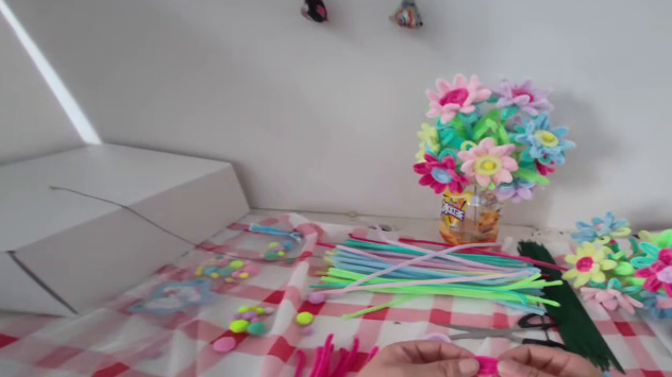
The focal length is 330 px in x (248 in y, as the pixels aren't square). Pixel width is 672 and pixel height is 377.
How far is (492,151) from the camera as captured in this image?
1.268ft

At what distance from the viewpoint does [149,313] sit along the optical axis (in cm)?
46.0

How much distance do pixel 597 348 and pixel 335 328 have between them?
1.044ft

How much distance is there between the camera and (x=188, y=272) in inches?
21.82

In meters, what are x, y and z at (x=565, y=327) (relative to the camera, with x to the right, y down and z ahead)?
(0.276, 0.227, 0.323)

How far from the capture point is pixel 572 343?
0.296 metres

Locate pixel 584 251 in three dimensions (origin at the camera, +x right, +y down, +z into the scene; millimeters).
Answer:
(331, 106, 369)

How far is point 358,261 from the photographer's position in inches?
19.46

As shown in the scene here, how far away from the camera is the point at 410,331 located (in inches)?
14.37

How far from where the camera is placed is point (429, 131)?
0.455m

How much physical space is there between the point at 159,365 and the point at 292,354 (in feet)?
0.412

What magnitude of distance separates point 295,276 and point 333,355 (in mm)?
167

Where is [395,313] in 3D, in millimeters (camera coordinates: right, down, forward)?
(70, 212, 403)

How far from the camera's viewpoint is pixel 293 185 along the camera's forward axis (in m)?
0.725

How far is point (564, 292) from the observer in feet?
1.242
